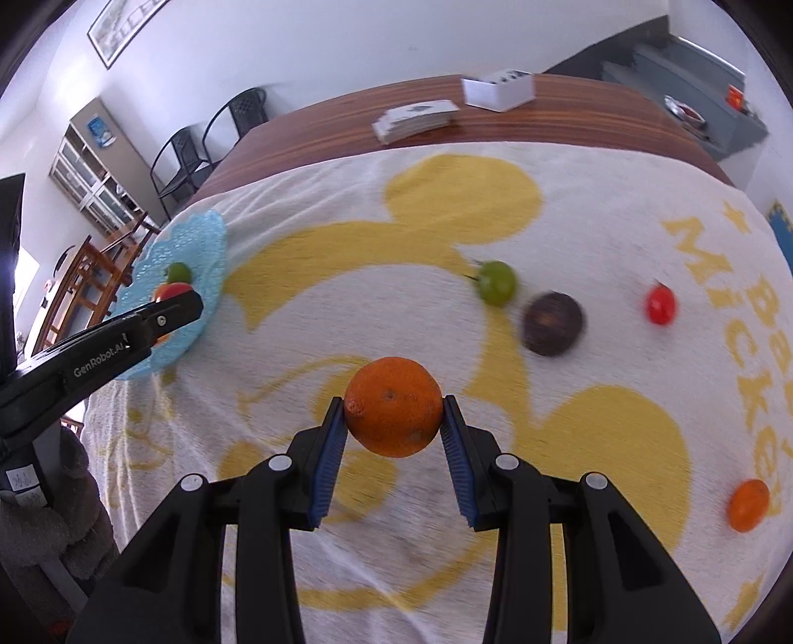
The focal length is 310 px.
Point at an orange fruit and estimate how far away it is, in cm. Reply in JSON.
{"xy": [392, 399], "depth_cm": 10.2}
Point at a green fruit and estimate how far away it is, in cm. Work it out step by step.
Position in the image: (496, 283)
Opposite edges: (496, 261), (496, 306)
Apparent size = 306 − 261 = 45 px
Real size ≈ 2.9 cm
Depth = focal length × real size / apparent size = 310 × 2.9 / 45 = 20.0 cm
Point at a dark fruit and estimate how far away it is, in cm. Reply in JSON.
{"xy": [554, 316], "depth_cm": 15.9}
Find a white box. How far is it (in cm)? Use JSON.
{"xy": [505, 90], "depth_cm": 32.2}
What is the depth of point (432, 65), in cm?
124.4
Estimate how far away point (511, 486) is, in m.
0.065
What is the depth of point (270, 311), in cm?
25.2
